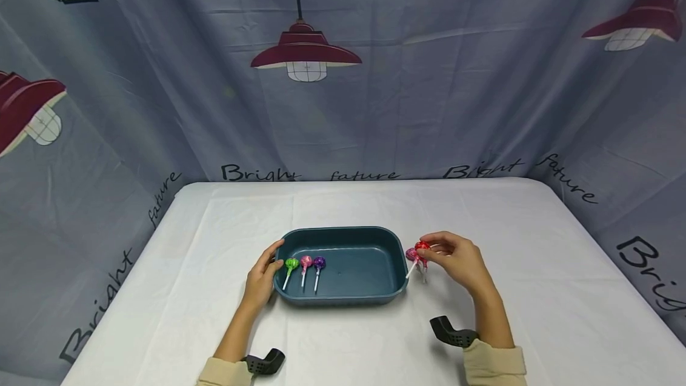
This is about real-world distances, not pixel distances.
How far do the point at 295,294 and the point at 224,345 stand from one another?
150 millimetres

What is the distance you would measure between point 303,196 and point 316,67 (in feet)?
1.178

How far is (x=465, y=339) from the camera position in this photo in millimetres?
414

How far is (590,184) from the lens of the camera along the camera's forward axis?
2.281 feet

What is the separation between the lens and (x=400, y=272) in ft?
1.860

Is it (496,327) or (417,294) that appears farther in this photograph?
(417,294)

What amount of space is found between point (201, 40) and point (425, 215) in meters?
0.616

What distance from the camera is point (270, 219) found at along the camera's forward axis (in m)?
0.702

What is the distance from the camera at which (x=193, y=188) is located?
789mm

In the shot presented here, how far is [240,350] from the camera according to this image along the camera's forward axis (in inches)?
17.85

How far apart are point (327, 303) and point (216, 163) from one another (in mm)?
505

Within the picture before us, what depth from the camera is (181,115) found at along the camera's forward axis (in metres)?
0.640

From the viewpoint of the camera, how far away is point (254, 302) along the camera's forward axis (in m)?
0.486

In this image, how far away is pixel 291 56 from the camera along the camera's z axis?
20.59 inches

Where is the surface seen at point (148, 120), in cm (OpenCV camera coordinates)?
(-43.7, -18.2, 62.1)

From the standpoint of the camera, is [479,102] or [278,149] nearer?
[479,102]

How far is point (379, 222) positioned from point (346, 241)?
10.6cm

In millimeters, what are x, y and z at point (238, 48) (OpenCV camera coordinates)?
(-189, -289, 502)

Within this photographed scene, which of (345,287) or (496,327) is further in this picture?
(345,287)

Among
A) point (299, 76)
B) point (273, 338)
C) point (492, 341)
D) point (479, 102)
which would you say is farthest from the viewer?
point (479, 102)

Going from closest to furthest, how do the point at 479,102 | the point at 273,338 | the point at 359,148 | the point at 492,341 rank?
the point at 492,341 → the point at 273,338 → the point at 479,102 → the point at 359,148

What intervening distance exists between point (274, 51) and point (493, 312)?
22.91 inches

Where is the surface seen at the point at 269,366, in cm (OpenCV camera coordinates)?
(-11.4, 30.1, 45.0)
